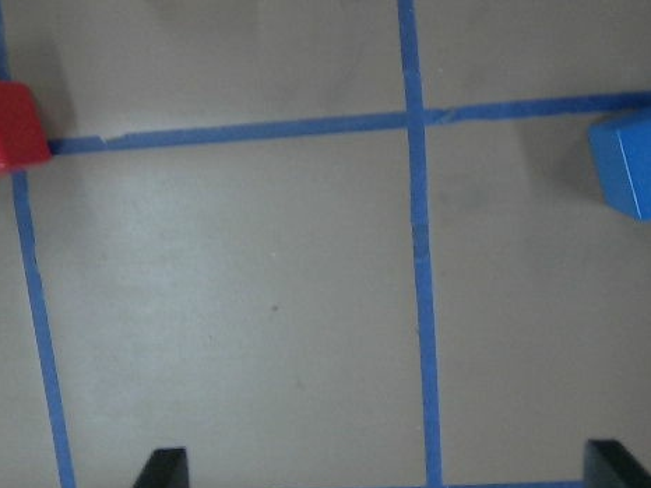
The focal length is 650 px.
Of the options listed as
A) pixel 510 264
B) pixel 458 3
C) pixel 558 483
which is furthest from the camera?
pixel 558 483

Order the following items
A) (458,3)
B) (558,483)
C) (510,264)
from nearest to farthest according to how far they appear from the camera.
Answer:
(458,3) → (510,264) → (558,483)

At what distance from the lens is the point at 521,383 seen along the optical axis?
0.41 meters

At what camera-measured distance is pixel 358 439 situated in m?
0.42

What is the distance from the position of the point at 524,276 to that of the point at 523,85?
11.3 cm

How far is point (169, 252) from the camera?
1.338ft

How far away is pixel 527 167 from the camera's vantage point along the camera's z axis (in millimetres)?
380

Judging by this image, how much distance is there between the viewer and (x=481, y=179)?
1.258 ft

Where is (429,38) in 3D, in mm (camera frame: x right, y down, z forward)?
(60, -118, 369)

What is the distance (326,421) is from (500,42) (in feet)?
0.84

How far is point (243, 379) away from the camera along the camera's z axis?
0.42 meters

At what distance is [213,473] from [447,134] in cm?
26.8

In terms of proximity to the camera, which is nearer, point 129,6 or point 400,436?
point 129,6

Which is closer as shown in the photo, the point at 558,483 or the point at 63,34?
the point at 63,34

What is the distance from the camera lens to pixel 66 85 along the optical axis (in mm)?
391

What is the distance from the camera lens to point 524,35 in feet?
1.20

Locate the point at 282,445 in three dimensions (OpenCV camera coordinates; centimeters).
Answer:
(-2.8, 13.1, 43.0)

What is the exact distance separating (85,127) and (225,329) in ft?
0.49

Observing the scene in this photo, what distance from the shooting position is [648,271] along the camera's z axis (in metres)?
0.39

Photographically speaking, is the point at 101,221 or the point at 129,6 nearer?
the point at 129,6

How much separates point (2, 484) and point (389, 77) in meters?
0.38

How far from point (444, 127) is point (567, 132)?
0.07 m

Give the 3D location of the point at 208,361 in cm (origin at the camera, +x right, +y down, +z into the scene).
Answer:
(-7.5, 7.5, 42.1)
